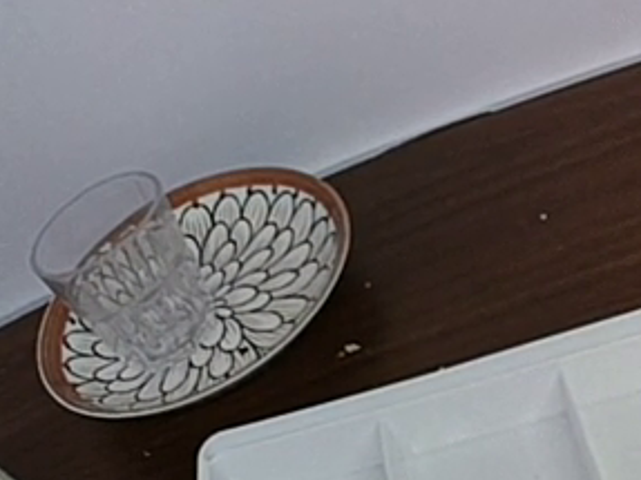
As for the spot at column 271, row 117 and the spot at column 316, row 440, the farther away is the spot at column 271, row 117.
Seen from the camera, the spot at column 463, row 7 lies at a depth of 52.5 centimetres.
Subtracting the depth of the spot at column 425, row 452 from that of the spot at column 30, row 63 gives 16.5 centimetres.
In this image, the depth of the spot at column 548, row 275 is roughly 39.3 centimetres.
The Euclidean distance from the spot at column 110, row 222 to the spot at column 463, row 7 measures 29.0 centimetres.
Measured point to point, the spot at column 548, row 275 and the spot at column 316, row 440 are 16.0 centimetres apart.
